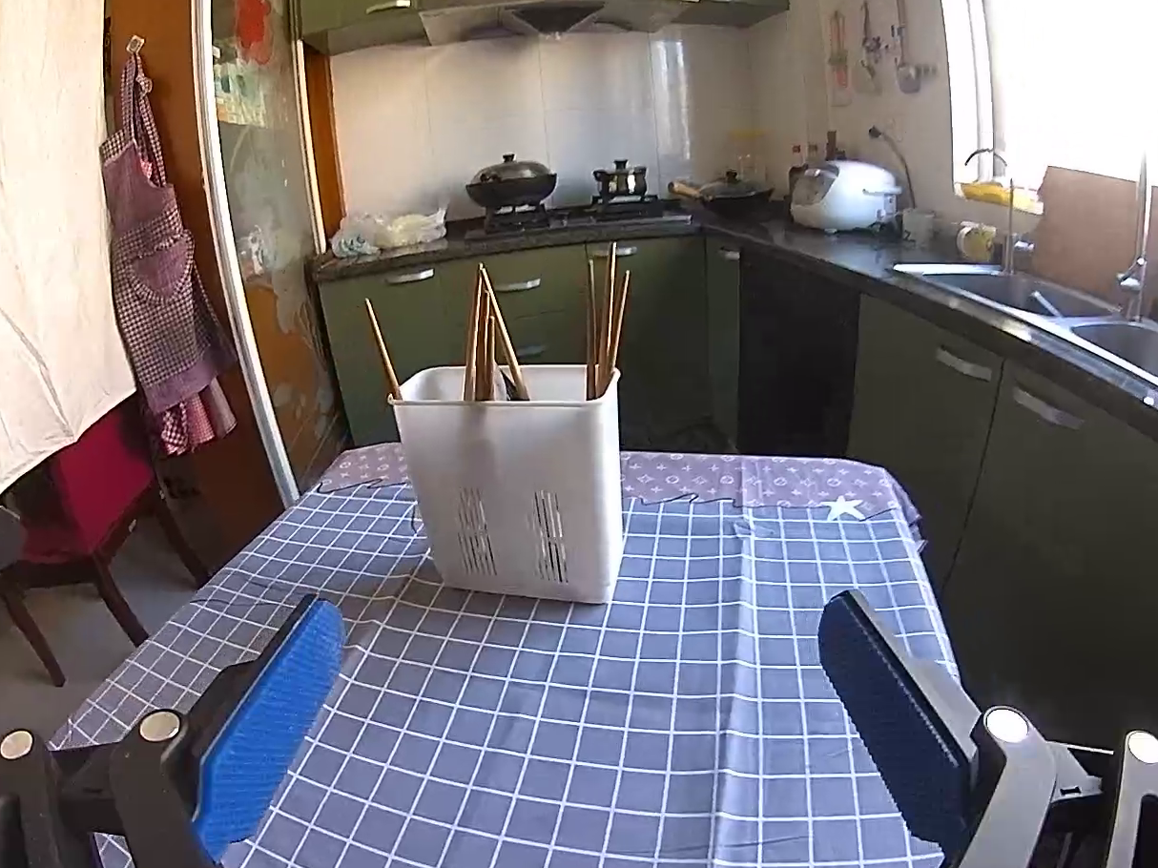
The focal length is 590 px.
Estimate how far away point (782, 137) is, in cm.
195.2
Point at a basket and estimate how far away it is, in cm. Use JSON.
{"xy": [518, 485], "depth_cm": 36.9}
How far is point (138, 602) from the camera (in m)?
1.46
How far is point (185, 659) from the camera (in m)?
0.36
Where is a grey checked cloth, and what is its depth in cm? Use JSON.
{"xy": [544, 826], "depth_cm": 25.3}
